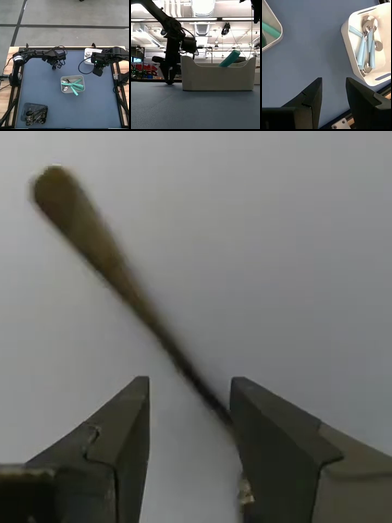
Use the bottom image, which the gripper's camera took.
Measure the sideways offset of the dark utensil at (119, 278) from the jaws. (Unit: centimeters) left by 2.4
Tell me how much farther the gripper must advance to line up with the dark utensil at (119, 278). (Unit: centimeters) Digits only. 2.6
